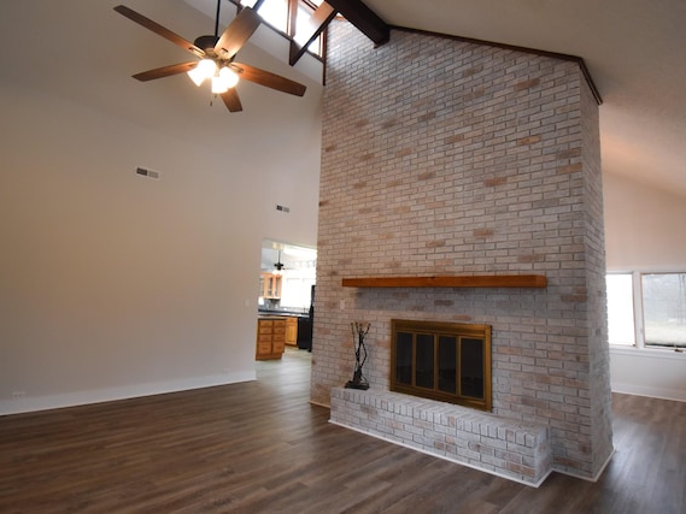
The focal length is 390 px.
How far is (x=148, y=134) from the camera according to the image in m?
5.16

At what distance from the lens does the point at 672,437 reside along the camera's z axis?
3.94 metres

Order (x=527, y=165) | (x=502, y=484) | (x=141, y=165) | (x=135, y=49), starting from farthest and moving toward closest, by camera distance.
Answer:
1. (x=141, y=165)
2. (x=135, y=49)
3. (x=527, y=165)
4. (x=502, y=484)

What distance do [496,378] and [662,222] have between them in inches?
180

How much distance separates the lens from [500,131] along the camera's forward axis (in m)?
3.66

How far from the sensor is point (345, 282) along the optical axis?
439 cm

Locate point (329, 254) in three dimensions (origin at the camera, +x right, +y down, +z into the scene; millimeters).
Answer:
(-169, -31, 4971)

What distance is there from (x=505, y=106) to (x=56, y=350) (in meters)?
5.31

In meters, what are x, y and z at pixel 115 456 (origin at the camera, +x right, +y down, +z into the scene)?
(-1.78, 1.56, 3.04)

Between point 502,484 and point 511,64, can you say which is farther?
point 511,64

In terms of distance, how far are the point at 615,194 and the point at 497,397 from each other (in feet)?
15.9

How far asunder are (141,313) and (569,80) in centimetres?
529

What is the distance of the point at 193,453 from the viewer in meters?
3.16

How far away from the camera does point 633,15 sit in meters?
2.37

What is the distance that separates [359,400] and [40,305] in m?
3.56

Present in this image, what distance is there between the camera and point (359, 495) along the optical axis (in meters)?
2.55

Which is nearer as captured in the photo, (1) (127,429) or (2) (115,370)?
(1) (127,429)

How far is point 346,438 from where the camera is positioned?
3604 millimetres

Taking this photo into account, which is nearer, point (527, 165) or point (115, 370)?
point (527, 165)

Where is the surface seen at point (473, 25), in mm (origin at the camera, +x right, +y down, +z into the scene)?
(1185, -2109, 3587)

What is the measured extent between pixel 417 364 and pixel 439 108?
8.75ft

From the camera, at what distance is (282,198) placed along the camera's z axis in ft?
22.5

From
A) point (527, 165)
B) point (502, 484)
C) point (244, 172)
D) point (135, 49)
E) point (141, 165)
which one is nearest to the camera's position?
point (502, 484)
